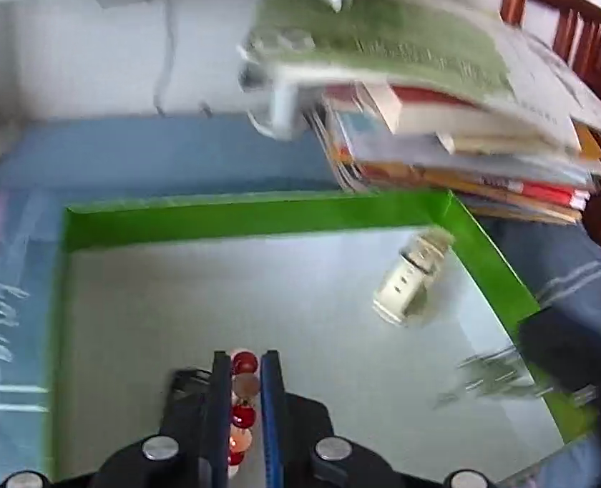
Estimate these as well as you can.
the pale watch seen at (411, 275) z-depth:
27.4 cm
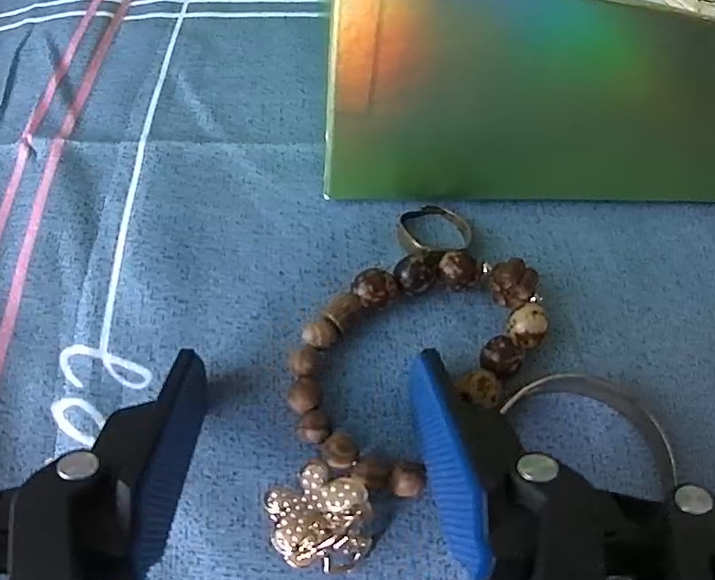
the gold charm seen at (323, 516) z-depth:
10.5 cm
